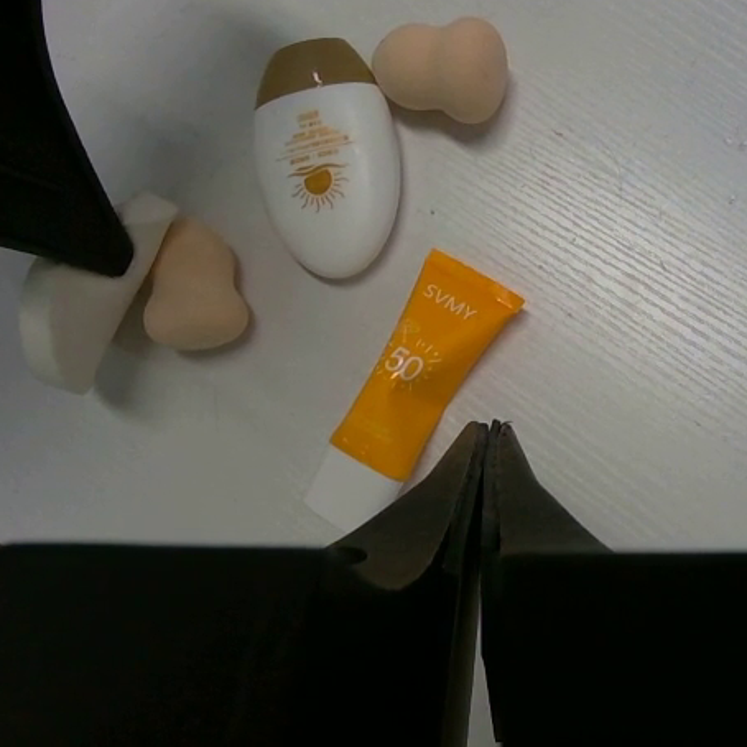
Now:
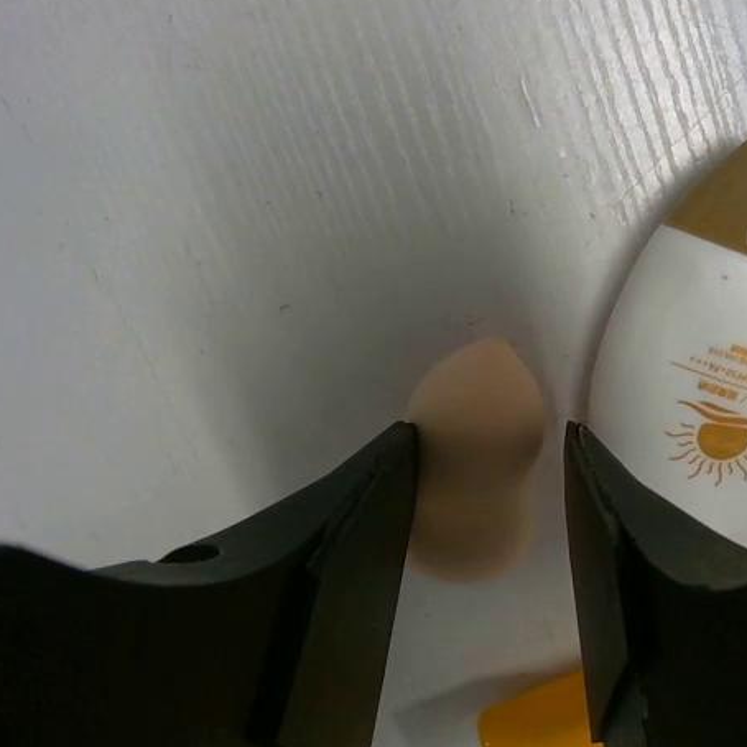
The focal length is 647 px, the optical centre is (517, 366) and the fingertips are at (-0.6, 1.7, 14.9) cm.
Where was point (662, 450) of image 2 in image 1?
[296, 205]
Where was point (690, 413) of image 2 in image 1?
[295, 179]
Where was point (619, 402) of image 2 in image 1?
[268, 198]
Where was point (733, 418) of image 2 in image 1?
[315, 168]
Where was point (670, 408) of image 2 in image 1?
[286, 182]
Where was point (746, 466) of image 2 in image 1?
[338, 189]
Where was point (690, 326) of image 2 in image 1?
[272, 142]
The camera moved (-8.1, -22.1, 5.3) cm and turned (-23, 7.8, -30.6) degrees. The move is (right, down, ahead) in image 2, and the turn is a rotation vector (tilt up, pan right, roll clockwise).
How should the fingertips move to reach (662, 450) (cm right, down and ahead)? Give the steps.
In image 1: (296, 205)
Lens distortion: small
With the camera's turn undone = (296, 205) rotated by (23, -7.8, 30.6) degrees = (358, -289)
Parallax in y = -289 − 450 = -739 px
Pixels from centre = -289 − 366 = -655 px
Depth = (focal length × move down − pixels from centre × move ahead) ÷ parallax = (647 × (-22.1) − (-655) × 5.3) ÷ (-739) = (-14298.7 − (-3471.5)) ÷ (-739) = -10827.2 ÷ (-739) = 14.7 cm
Right of the camera = (x − centre x) × depth ÷ focal length = (662 − 517) × 14.7 ÷ 647 = 3.3 cm
Down from the camera = (y − centre y) × depth ÷ focal length = (450 − 366) × 14.7 ÷ 647 = 1.9 cm
From the fingertips = (right, down, depth) − fingertips = (3.3, 1.9, 14.7) − (-0.6, 1.7, 14.9) = (3.9, 0.2, -0.2) cm
Between the fingers? maybe
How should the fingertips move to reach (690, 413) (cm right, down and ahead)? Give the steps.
In image 1: (295, 179)
Lens distortion: small
With the camera's turn undone = (295, 179) rotated by (23, -7.8, 30.6) degrees = (372, -330)
Parallax in y = -330 − 413 = -743 px
Pixels from centre = -330 − 366 = -696 px
Depth = (focal length × move down − pixels from centre × move ahead) ÷ parallax = (647 × (-22.1) − (-696) × 5.3) ÷ (-743) = (-14298.7 − (-3688.8)) ÷ (-743) = -10609.9 ÷ (-743) = 14.3 cm
Right of the camera = (x − centre x) × depth ÷ focal length = (690 − 517) × 14.3 ÷ 647 = 3.8 cm
Down from the camera = (y − centre y) × depth ÷ focal length = (413 − 366) × 14.3 ÷ 647 = 1.0 cm
From the fingertips = (right, down, depth) − fingertips = (3.8, 1.0, 14.3) − (-0.6, 1.7, 14.9) = (4.4, -0.7, -0.6) cm
Between the fingers? maybe
